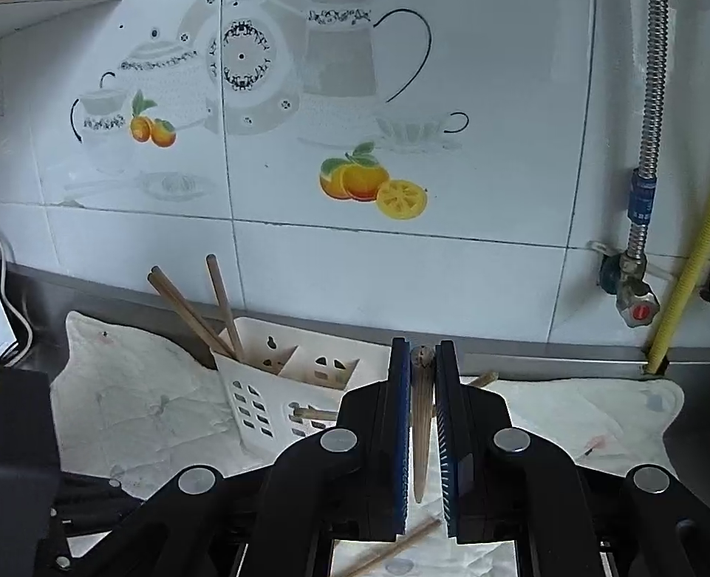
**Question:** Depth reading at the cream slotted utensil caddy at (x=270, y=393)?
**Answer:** The range from the camera to the cream slotted utensil caddy at (x=270, y=393) is 38.6 centimetres.

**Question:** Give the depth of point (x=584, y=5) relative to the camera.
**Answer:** Relative to the camera, point (x=584, y=5) sits at a depth of 27.6 centimetres.

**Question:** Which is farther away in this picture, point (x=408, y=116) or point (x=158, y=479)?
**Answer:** Of the two, point (x=408, y=116) and point (x=158, y=479), the farther is point (x=158, y=479).

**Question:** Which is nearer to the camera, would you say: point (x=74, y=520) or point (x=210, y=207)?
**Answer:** Comparing point (x=74, y=520) with point (x=210, y=207), the nearer to the camera is point (x=74, y=520).

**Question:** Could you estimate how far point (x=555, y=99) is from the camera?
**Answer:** From the lens, point (x=555, y=99) is about 32.1 centimetres away.

